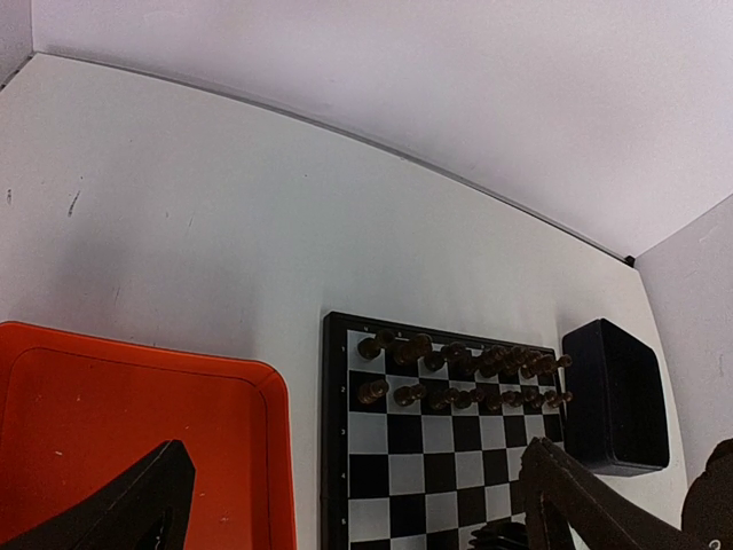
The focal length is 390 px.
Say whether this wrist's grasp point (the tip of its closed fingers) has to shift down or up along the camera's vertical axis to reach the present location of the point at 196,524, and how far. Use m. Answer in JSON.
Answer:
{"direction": "down", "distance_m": 0.110}

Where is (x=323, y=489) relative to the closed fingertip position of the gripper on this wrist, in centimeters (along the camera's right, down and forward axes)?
(-2.2, 9.9, 14.5)

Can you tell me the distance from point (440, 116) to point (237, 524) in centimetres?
47.0

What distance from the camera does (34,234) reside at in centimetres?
23.1

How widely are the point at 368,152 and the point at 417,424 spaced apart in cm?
30.5

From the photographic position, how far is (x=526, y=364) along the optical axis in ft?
1.10

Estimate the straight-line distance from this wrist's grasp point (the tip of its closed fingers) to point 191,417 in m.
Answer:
0.18

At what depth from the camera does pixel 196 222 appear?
0.30 metres

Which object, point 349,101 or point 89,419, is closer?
point 89,419

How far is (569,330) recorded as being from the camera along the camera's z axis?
1.546 ft

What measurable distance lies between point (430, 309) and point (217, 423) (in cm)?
22.2

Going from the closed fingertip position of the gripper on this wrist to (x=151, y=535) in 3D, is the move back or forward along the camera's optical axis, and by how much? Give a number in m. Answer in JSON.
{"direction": "back", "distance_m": 0.020}

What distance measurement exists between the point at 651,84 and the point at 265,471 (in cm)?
60.6

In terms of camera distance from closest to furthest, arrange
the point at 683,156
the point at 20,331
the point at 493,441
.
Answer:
the point at 20,331
the point at 493,441
the point at 683,156

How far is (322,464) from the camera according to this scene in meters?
0.25

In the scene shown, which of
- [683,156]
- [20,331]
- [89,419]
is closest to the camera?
[20,331]

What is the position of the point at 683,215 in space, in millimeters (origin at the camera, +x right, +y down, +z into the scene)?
(675, -109, 603)

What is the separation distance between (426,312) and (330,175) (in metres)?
0.17

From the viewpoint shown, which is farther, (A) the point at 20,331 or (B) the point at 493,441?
(B) the point at 493,441

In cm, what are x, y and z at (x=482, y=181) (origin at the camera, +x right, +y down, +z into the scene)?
(19.0, -13.1, 55.4)

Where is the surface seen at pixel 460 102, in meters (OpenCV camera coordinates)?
(0.128, -0.203, 0.435)

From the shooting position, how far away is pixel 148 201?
0.29 metres

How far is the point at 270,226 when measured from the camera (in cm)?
33.5

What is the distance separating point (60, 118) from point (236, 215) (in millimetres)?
211

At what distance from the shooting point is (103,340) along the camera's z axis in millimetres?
179

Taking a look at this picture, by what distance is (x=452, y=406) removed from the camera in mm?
311
